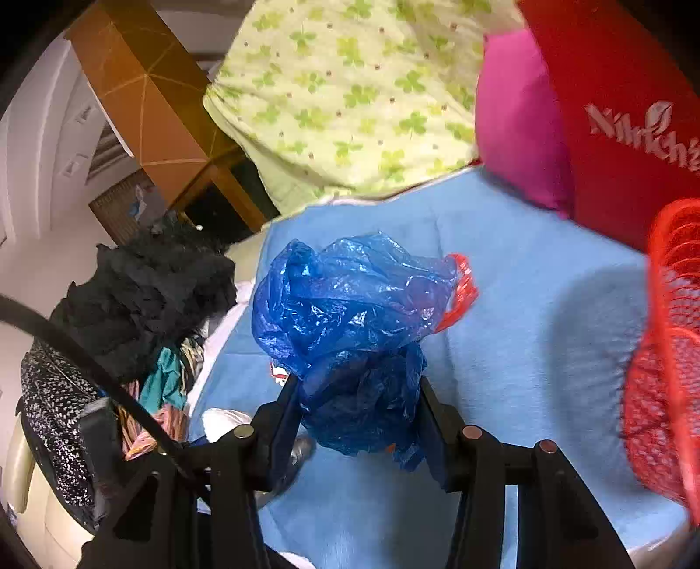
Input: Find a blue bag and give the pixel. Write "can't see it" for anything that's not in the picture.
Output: <350, 324>
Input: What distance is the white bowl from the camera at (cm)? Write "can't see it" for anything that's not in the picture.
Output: can't see it
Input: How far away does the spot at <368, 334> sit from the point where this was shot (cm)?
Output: 10.5 cm
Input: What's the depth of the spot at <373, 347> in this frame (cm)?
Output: 10.2 cm
